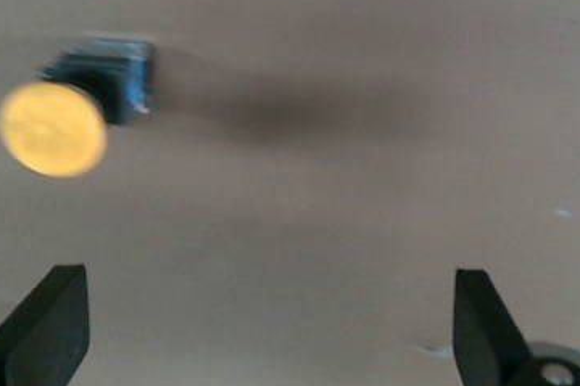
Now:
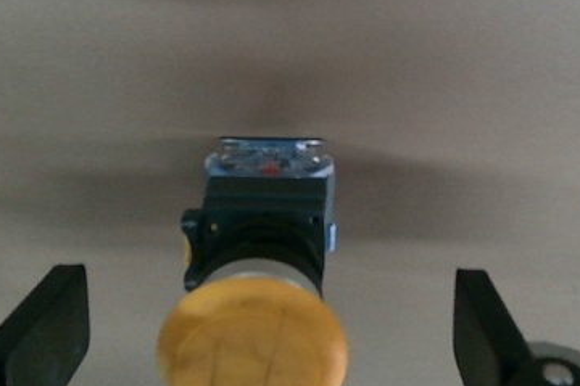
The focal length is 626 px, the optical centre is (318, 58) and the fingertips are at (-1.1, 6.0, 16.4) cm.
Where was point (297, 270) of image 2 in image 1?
[90, 94]
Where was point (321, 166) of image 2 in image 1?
[138, 54]
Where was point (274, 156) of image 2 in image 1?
[111, 48]
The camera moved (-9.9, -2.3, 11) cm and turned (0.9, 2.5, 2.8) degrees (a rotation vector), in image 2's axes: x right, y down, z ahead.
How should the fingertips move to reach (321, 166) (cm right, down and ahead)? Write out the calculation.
Same point in image 1: (138, 54)
Lens distortion: small
Without the rotation = (138, 54) rotated by (-0.9, -2.5, -2.8) degrees = (108, 73)
Disparity in x = 108 - 321 = -213 px
Pixels from centre = 108 - 318 = -210 px
Depth = (focal length · move right - pixels from centre · move ahead) / disparity = (626 · (-9.9) - (-210) · 11) / (-213) = (-6197.4 - (-2310)) / (-213) = -3887.4 / (-213) = 18.3 cm
Right of the camera = (x - centre x) · depth / focal length = (321 - 318) · 18.3 / 626 = 0.1 cm
Down from the camera = (y - centre y) · depth / focal length = (166 - 58) · 18.3 / 626 = 3.2 cm
Offset = (right, down, depth) - fingertips = (0.1, 3.2, 18.3) - (-1.1, 6.0, 16.4) = (1.2, -2.8, 1.9) cm
Between the fingers? no
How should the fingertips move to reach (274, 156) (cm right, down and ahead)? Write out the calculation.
Same point in image 1: (111, 48)
Lens distortion: small
Without the rotation = (111, 48) rotated by (-0.9, -2.5, -2.8) degrees = (80, 69)
Disparity in x = 80 - 274 = -194 px
Pixels from centre = 80 - 318 = -238 px
Depth = (focal length · move right - pixels from centre · move ahead) / disparity = (626 · (-9.9) - (-238) · 11) / (-194) = (-6197.4 - (-2618)) / (-194) = -3579.4 / (-194) = 18.5 cm
Right of the camera = (x - centre x) · depth / focal length = (274 - 318) · 18.5 / 626 = -1.3 cm
Down from the camera = (y - centre y) · depth / focal length = (156 - 58) · 18.5 / 626 = 2.9 cm
Offset = (right, down, depth) - fingertips = (-1.3, 2.9, 18.5) - (-1.1, 6.0, 16.4) = (-0.2, -3.1, 2.1) cm
Between the fingers? no
